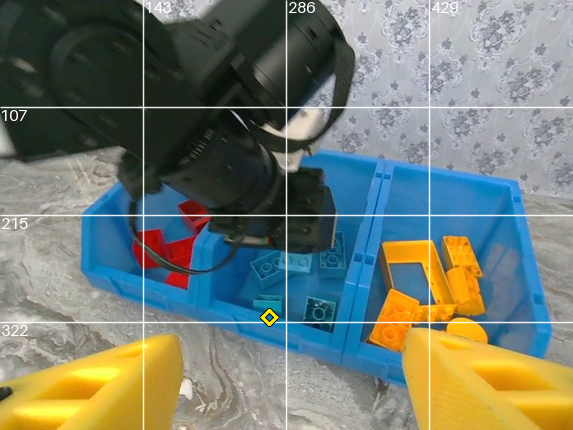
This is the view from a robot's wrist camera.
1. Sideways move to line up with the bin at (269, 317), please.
Left: 0.018 m.
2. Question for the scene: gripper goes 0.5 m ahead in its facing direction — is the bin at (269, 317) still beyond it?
No.
